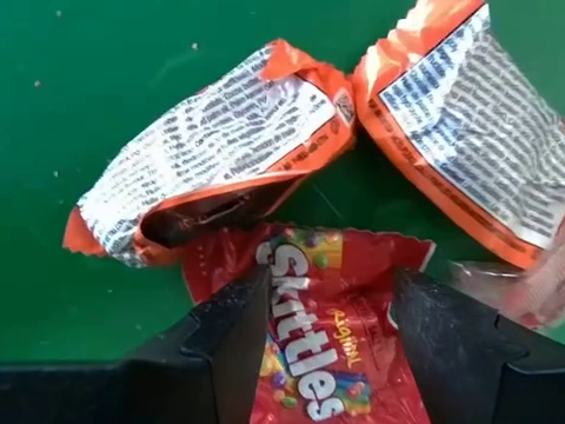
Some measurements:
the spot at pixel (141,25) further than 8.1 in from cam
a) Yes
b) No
b) No
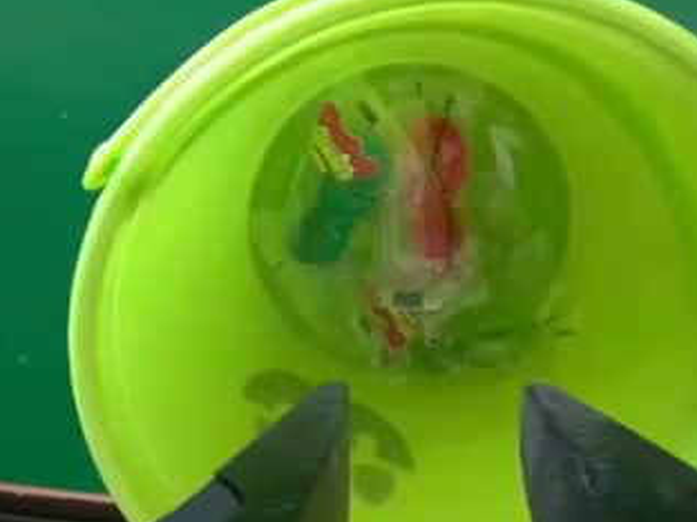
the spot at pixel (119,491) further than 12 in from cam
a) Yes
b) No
b) No
